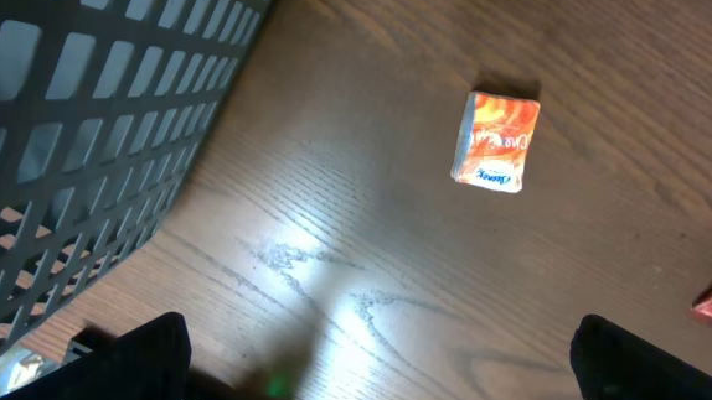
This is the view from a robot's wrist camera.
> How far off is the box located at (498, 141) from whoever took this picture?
Roughly 31.8 cm from the viewpoint.
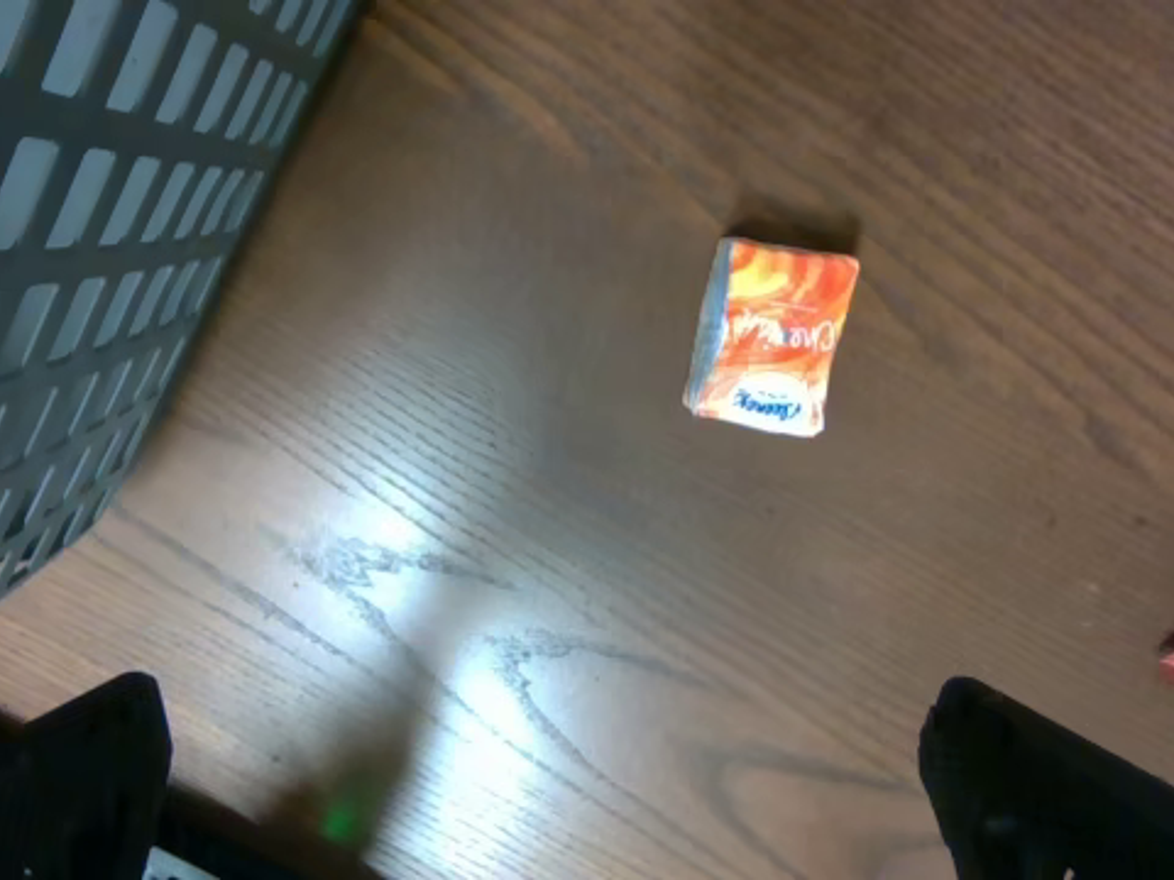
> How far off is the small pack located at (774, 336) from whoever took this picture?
Roughly 31.8 cm from the viewpoint.
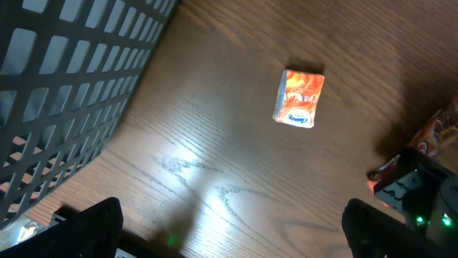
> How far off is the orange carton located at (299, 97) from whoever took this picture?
Roughly 31.5 cm from the viewpoint.
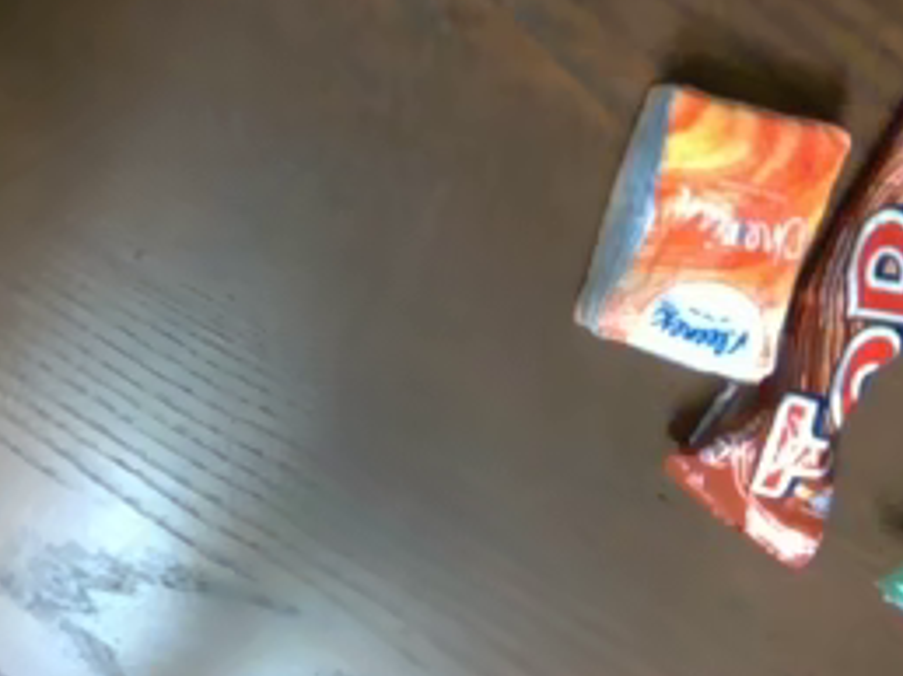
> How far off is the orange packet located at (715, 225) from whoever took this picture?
Roughly 31.1 cm from the viewpoint.
